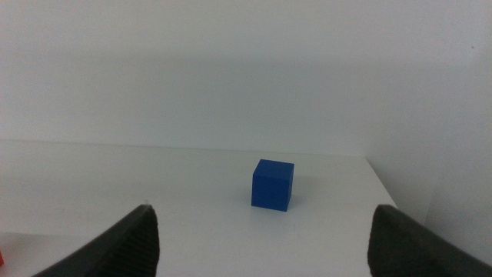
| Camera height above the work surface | 26.8cm |
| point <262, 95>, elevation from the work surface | 11.1cm |
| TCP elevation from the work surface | 19.4cm |
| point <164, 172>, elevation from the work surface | 0.0cm |
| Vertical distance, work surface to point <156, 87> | 11.7cm |
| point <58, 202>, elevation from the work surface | 0.0cm |
